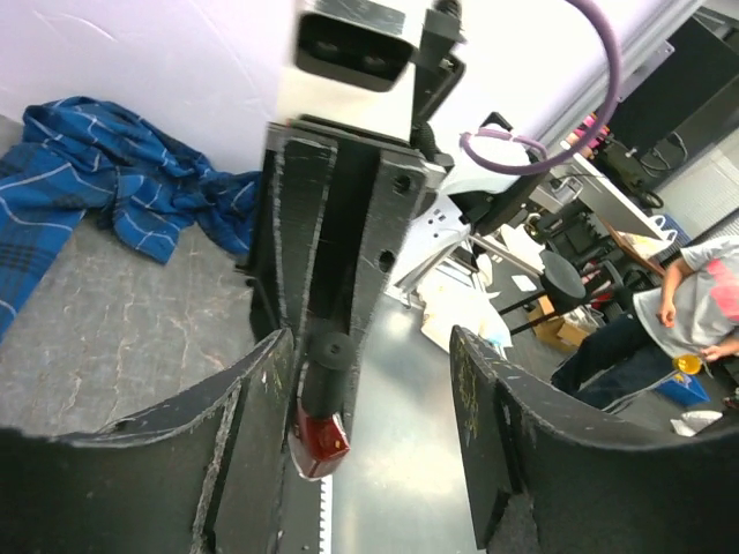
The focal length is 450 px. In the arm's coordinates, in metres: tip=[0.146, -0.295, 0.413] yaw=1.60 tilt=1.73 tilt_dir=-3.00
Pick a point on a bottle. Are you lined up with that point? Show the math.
Bottle: at (321, 428)
Going straight down, the gripper lands at: (362, 344)
Gap right in the picture ≈ 0.005 m (measured parallel to the ground, though from here the point appears left of the landing spot)
Gap up in the picture ≈ -0.012 m
Picture right, in the arm's axes = (cos(yaw), sin(yaw)) = (cos(1.60), sin(1.60)) = (-0.029, 1.000)
Picture up, in the arm's axes = (-sin(yaw), cos(yaw)) = (-1.000, -0.029)
Move = gap right · picture right + gap up · picture up = 0.005 · (-0.029, 1.000) + (-0.012) · (-1.000, -0.029) = (0.012, 0.005) m
Target = tip + move = (0.146, -0.295) + (0.012, 0.005) = (0.158, -0.290) m
Length of the move = √(0.012² + 0.005²) = 0.013 m
Lined up (within 0.02 m)? 0.013 < 0.02, so yes
